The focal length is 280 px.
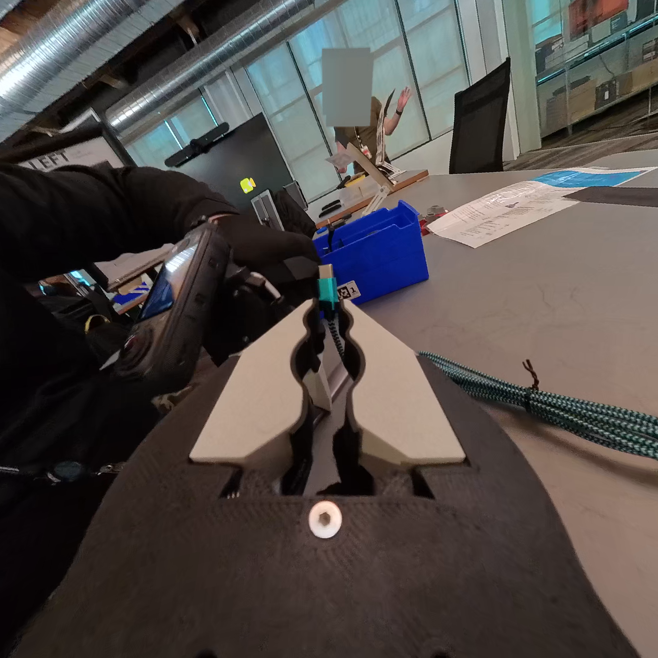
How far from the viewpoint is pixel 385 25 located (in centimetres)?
383.6

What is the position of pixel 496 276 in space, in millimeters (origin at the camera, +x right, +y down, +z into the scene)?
(217, -69, 358)

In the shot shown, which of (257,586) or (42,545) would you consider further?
(42,545)

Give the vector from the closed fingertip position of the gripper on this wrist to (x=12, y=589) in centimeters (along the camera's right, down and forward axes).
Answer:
(-25.9, 22.8, 7.3)

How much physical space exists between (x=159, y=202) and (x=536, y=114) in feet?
18.28

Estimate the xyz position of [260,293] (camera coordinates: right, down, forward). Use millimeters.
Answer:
(-49, -25, 198)

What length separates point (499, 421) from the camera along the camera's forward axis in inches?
7.67

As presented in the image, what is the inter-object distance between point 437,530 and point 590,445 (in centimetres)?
17.6

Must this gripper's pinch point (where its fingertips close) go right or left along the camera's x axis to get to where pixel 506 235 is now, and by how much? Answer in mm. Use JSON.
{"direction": "right", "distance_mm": 286}

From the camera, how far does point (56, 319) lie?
33.1 cm

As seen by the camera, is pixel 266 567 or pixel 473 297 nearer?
pixel 266 567

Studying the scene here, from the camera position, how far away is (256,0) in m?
3.43

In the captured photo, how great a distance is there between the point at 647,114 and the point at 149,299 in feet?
16.89

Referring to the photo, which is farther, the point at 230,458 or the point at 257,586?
the point at 230,458

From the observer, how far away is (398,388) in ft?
0.27

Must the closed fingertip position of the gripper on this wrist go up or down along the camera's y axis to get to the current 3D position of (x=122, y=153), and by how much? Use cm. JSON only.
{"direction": "up", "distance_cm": 40.8}

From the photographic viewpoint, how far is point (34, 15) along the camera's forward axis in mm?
2592

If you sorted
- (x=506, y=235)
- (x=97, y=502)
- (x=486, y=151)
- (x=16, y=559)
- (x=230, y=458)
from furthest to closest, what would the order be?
(x=486, y=151) → (x=506, y=235) → (x=97, y=502) → (x=16, y=559) → (x=230, y=458)

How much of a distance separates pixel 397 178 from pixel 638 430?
7.268 feet

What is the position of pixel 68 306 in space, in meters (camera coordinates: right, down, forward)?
(-1.280, -0.109, 1.356)

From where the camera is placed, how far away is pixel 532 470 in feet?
0.20

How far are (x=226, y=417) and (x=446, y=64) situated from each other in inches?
228.02

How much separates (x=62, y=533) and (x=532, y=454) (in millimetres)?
395

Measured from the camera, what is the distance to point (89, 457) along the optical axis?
0.28m

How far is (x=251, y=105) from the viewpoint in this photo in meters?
4.23

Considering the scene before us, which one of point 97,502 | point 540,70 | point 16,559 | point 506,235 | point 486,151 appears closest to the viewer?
point 16,559

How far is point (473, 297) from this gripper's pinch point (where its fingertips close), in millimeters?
257
